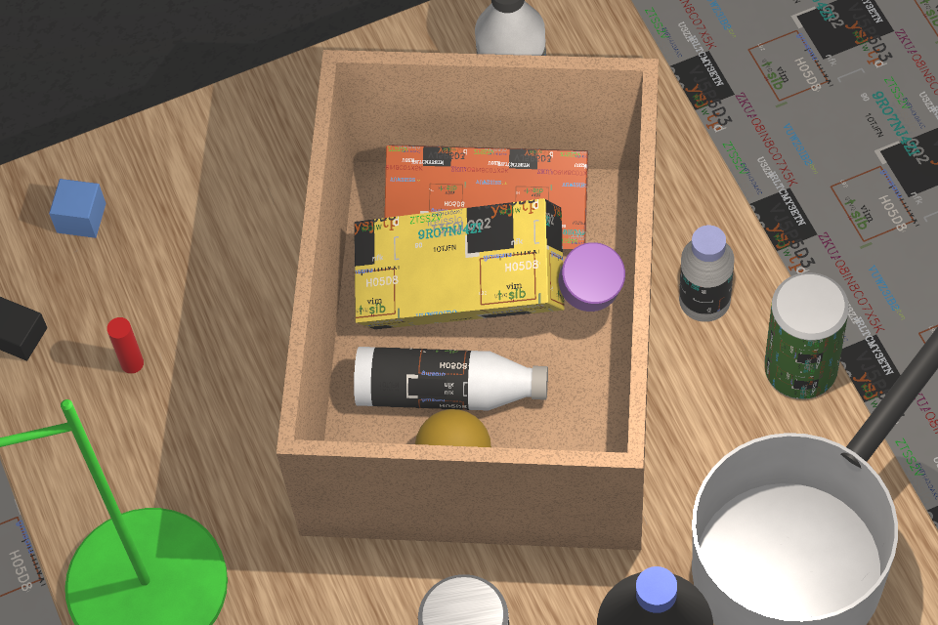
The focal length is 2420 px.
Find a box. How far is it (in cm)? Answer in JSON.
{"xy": [458, 265], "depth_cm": 215.1}
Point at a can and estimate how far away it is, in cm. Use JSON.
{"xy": [805, 335], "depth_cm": 206.7}
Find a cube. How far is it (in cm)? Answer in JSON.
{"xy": [77, 208], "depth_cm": 226.2}
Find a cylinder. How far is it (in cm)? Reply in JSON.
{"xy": [125, 345], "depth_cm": 217.2}
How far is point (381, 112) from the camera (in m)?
2.234
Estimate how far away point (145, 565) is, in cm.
211.3
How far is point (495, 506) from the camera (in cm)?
204.8
